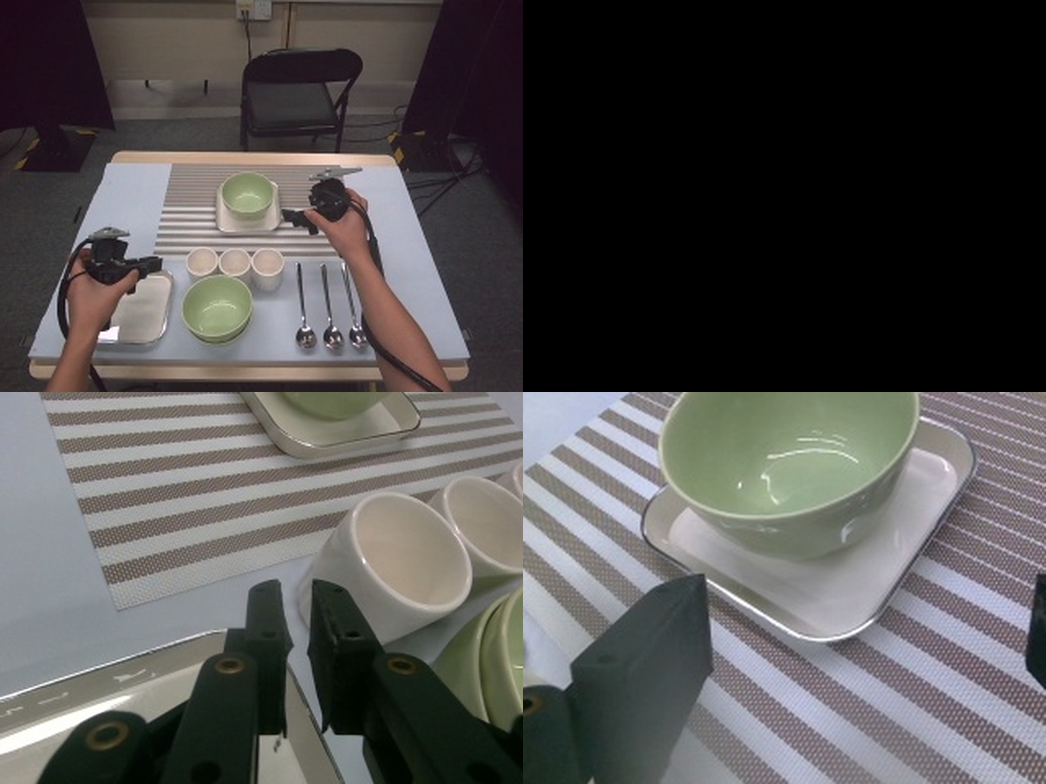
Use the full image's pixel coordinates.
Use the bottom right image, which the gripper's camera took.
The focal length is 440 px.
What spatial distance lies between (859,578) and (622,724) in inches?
6.46

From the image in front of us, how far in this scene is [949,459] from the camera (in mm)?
243

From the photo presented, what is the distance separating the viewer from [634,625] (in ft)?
0.265

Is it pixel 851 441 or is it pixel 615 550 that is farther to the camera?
pixel 615 550

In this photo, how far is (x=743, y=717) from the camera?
7.89 inches

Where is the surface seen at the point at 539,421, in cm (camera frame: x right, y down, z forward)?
(-19.2, -13.3, 36.3)

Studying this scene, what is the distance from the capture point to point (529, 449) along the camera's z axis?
346 mm

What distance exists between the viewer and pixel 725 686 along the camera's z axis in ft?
0.690

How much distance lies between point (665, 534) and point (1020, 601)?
0.195 meters

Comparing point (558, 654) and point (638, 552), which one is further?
point (638, 552)

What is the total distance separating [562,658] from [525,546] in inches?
3.64

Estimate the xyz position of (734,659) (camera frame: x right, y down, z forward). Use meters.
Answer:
(-0.023, 0.034, 0.216)

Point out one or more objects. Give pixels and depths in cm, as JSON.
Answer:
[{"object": "green bowl", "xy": [794, 441], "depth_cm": 25.5}, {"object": "striped placemat", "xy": [1029, 512], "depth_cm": 21.9}]

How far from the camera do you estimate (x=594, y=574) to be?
265 millimetres

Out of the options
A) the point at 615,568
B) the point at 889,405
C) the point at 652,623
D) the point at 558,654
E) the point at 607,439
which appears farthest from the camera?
the point at 607,439

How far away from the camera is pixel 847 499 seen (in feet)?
0.548

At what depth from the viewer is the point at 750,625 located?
0.735 ft

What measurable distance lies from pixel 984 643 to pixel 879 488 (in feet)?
0.281
